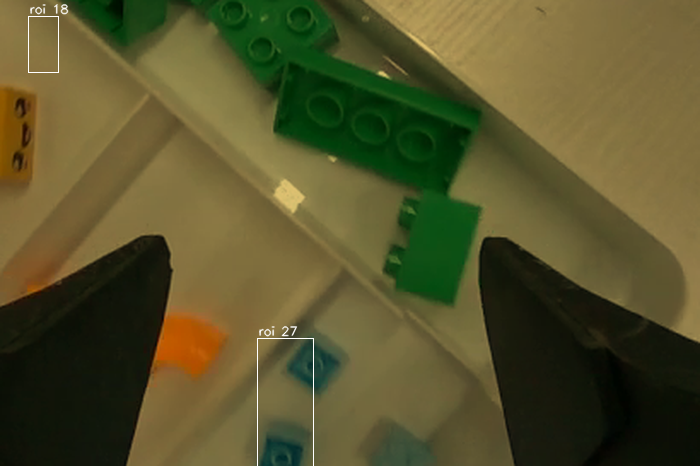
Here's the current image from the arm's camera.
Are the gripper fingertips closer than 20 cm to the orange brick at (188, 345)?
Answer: Yes
